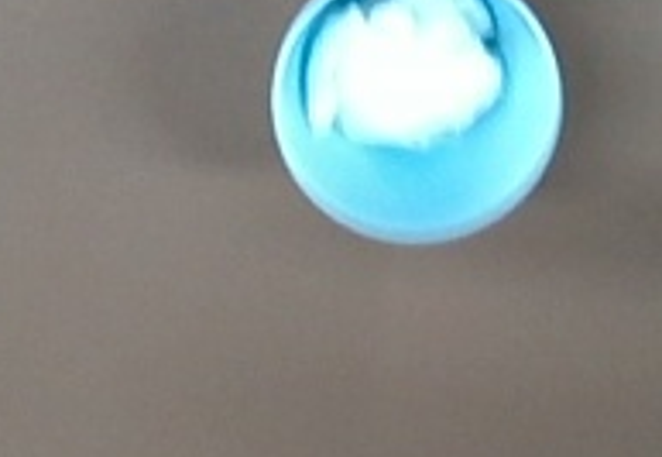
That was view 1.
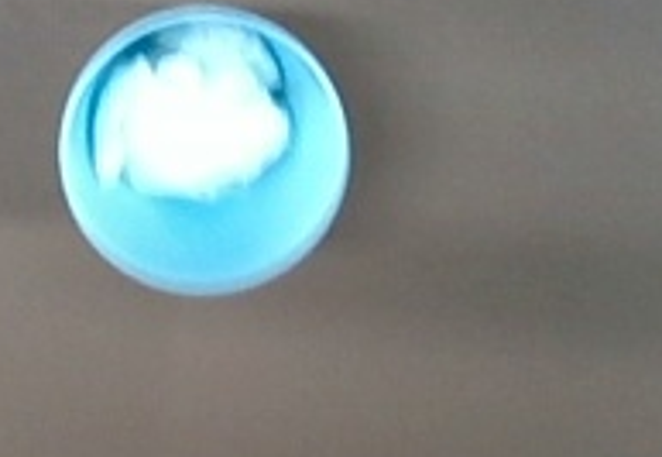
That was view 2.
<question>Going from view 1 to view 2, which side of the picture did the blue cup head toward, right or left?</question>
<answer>Left</answer>
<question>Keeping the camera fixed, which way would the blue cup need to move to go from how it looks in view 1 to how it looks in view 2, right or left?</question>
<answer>Left</answer>
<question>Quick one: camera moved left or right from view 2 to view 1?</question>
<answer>Left</answer>
